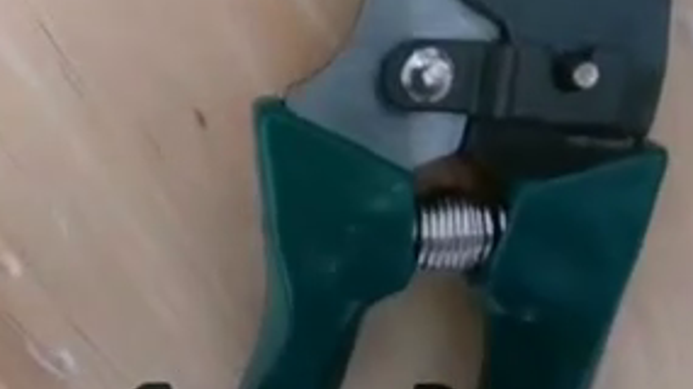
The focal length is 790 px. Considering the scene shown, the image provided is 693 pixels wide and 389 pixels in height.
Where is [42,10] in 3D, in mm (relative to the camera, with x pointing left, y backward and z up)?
(39, -99, 23)

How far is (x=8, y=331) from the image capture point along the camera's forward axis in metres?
0.111

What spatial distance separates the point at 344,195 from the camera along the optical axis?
0.096m

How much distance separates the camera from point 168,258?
0.110 metres

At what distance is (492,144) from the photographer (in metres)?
0.098

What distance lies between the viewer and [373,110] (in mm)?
98

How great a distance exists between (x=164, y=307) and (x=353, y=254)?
0.106 feet

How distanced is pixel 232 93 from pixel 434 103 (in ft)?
0.087

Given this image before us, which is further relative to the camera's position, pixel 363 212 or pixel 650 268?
pixel 650 268

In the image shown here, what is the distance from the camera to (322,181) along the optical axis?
0.096 m

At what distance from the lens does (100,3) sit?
99 mm

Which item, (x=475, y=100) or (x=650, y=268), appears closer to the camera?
(x=475, y=100)

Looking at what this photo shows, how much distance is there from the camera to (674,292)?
11.9 cm

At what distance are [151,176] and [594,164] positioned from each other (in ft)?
0.183

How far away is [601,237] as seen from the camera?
0.100 m

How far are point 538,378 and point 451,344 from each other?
0.018 m

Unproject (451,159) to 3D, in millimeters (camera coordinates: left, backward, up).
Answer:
(-12, -100, 4)

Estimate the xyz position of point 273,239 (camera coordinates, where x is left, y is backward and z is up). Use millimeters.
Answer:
(9, -97, -6)

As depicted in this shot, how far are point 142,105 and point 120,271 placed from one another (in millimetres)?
24
